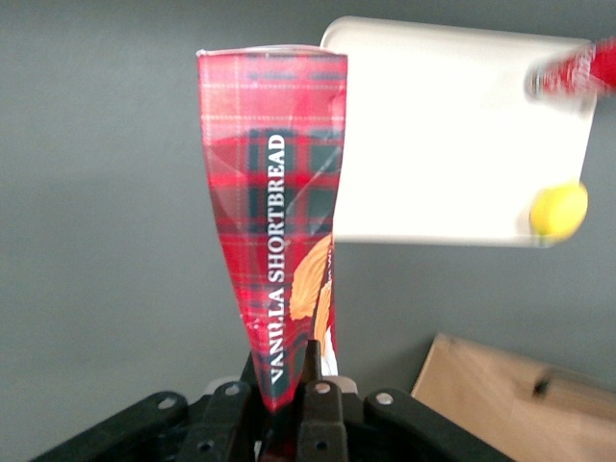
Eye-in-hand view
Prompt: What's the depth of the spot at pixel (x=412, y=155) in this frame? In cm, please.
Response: Approximately 49.5 cm.

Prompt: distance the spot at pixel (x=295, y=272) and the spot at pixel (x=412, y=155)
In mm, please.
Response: My estimate is 438 mm.

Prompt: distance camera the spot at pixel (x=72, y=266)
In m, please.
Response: Roughly 0.477 m.

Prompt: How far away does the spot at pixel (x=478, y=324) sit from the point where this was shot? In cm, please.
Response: 57.2 cm.

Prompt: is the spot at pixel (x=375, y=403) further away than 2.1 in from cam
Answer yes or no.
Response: yes

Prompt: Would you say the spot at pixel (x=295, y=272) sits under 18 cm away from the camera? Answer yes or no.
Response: yes

